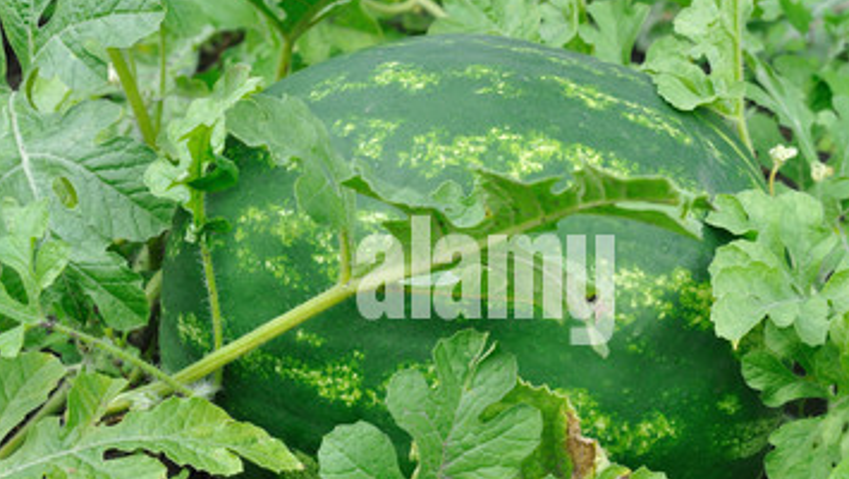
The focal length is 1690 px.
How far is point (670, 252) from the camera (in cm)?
80.4
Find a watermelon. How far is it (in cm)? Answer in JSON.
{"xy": [438, 149], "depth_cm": 80.3}
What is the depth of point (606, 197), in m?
0.70
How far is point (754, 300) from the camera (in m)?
0.80
